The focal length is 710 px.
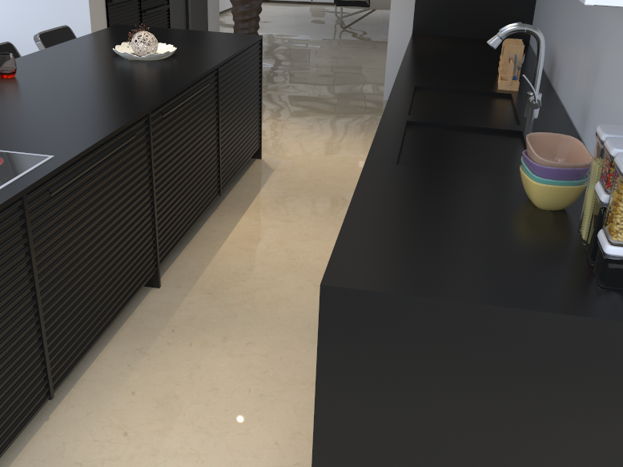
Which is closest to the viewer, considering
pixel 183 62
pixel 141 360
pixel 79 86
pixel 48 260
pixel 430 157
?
pixel 48 260

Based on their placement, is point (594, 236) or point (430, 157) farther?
point (430, 157)

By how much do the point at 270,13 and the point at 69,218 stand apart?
9699 millimetres

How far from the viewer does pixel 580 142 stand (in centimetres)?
214

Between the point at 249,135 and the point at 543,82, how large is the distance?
1881mm

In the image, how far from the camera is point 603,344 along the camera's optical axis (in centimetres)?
159

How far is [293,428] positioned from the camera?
248cm

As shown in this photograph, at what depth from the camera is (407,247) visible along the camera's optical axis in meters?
1.86

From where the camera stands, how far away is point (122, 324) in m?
3.05

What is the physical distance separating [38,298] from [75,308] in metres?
0.29

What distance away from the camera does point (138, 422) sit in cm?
249

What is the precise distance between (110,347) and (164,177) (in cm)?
81

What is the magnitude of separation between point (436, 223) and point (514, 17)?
334 cm

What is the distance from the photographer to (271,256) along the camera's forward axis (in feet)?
12.0

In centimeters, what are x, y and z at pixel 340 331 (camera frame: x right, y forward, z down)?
(7, 171, 23)

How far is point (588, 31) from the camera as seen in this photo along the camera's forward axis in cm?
291

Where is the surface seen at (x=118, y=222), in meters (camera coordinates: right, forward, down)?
(-0.76, 2.82, -0.04)

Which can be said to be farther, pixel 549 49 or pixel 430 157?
pixel 549 49

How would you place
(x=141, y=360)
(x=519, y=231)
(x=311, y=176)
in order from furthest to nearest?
(x=311, y=176), (x=141, y=360), (x=519, y=231)

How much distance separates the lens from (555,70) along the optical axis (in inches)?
144

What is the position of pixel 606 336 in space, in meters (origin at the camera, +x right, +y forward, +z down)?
(0.66, 1.58, 0.23)

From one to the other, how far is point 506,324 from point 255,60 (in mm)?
3371

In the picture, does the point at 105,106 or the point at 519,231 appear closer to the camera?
the point at 519,231
